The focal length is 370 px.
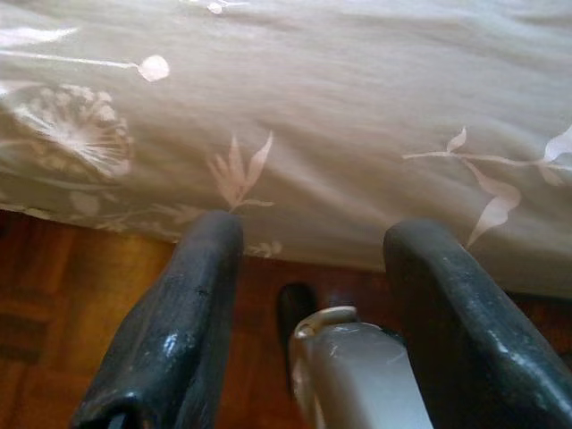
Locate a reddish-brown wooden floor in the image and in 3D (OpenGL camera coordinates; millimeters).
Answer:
[54, 295], at (-423, -150, -663)

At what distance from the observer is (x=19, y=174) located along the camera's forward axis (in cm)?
29.9

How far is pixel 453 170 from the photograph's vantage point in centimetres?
25.3

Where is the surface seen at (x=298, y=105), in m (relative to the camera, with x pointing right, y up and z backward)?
(0.010, 0.078, -0.255)

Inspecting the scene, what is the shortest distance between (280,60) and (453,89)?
0.125m

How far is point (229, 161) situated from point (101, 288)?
0.527 meters

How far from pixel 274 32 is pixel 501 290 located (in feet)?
0.812

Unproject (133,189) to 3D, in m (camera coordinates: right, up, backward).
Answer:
(-0.121, 0.020, -0.290)

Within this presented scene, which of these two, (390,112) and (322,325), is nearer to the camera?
(390,112)

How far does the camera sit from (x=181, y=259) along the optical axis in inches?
2.82

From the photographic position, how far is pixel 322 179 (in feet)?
0.867

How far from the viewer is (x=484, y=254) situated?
283mm

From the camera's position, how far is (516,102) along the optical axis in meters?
0.250

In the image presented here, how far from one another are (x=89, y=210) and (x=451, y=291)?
13.75 inches

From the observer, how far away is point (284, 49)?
25.8cm

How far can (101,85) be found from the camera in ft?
0.852
